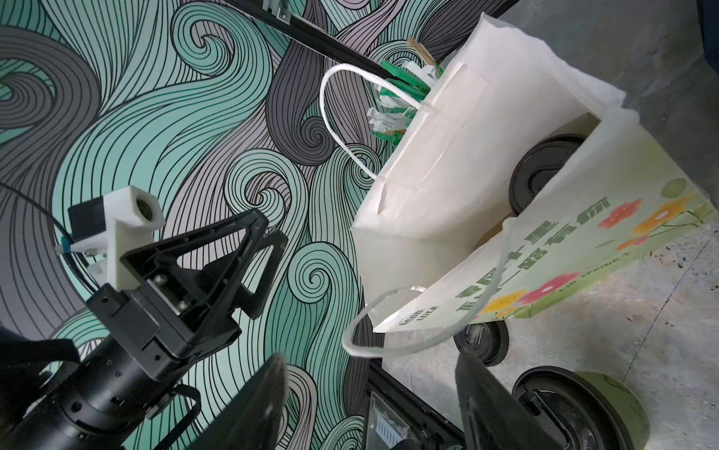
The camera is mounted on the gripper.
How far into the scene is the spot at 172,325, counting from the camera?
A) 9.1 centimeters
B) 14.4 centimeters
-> B
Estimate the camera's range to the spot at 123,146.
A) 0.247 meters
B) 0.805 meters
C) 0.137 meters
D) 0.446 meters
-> D
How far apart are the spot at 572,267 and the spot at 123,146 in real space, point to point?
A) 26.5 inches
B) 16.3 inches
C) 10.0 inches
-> A
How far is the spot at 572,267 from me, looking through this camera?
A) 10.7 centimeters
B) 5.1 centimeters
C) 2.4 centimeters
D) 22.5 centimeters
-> D
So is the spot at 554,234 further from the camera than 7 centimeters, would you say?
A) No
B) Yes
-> B
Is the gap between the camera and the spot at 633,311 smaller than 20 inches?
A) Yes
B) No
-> A
